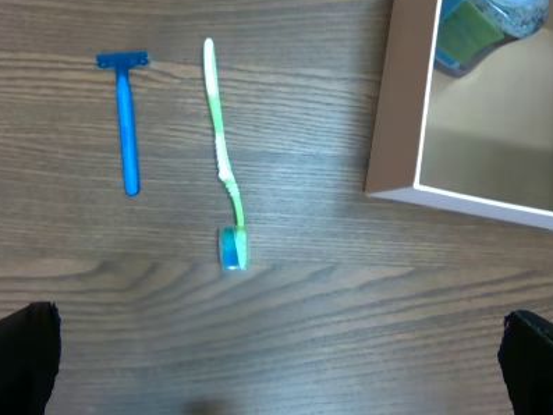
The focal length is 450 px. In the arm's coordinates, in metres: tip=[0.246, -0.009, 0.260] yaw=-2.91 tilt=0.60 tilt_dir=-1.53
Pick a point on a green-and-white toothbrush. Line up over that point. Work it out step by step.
Green-and-white toothbrush: pixel (233, 234)
Spot straight below the gripper: (237, 251)
Error right in the picture: about -0.004 m
Error up in the picture: about 0.012 m
Picture right, in the arm's axes = (cos(yaw), sin(yaw)) = (cos(-2.91), sin(-2.91)) = (-0.973, -0.230)
Picture up, in the arm's axes = (-sin(yaw), cos(yaw)) = (0.230, -0.973)
Move = error right * picture right + error up * picture up = -0.004 * (-0.973, -0.230) + 0.012 * (0.230, -0.973) = (0.007, -0.011) m
Goal = tip + move = (0.246, -0.009) + (0.007, -0.011) = (0.253, -0.020) m
Distance to move = sqrt(0.007^2 + (-0.011)^2) = 0.013 m
Lined up to begin with (within 0.02 m)? 0.013 < 0.02, so yes
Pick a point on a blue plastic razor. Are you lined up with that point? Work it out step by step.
Blue plastic razor: pixel (124, 60)
Spot straight below the gripper: (237, 251)
Error right in the picture: about -0.094 m
Error up in the picture: about 0.150 m
Picture right, in the arm's axes = (cos(yaw), sin(yaw)) = (cos(-2.91), sin(-2.91)) = (-0.973, -0.230)
Picture up, in the arm's axes = (-sin(yaw), cos(yaw)) = (0.230, -0.973)
Move = error right * picture right + error up * picture up = -0.094 * (-0.973, -0.230) + 0.150 * (0.230, -0.973) = (0.126, -0.124) m
Goal = tip + move = (0.246, -0.009) + (0.126, -0.124) = (0.372, -0.133) m
Distance to move = sqrt(0.126^2 + (-0.124)^2) = 0.177 m
Lined up (within 0.02 m)? 0.177 >= 0.02, so no
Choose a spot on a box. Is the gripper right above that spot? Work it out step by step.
Box: pixel (536, 142)
Spot straight below the gripper: (237, 251)
Error right in the picture: about 0.266 m
Error up in the picture: about 0.095 m
Picture right, in the arm's axes = (cos(yaw), sin(yaw)) = (cos(-2.91), sin(-2.91)) = (-0.973, -0.230)
Picture up, in the arm's axes = (-sin(yaw), cos(yaw)) = (0.230, -0.973)
Move = error right * picture right + error up * picture up = 0.266 * (-0.973, -0.230) + 0.095 * (0.230, -0.973) = (-0.237, -0.154) m
Goal = tip + move = (0.246, -0.009) + (-0.237, -0.154) = (0.009, -0.163) m
Distance to move = sqrt((-0.237)^2 + (-0.154)^2) = 0.283 m
Lined up (within 0.02 m)? 0.283 >= 0.02, so no
